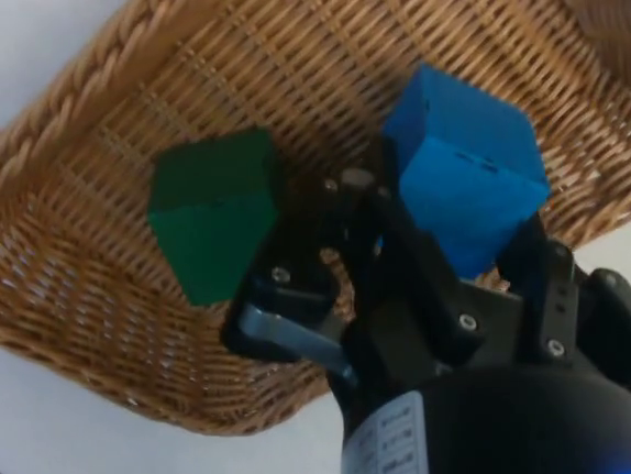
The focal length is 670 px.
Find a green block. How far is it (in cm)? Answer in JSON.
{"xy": [211, 209], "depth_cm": 25.1}
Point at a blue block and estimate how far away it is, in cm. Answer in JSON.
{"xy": [467, 165], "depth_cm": 21.0}
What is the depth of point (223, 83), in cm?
27.7
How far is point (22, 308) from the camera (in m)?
0.299
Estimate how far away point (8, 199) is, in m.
0.280
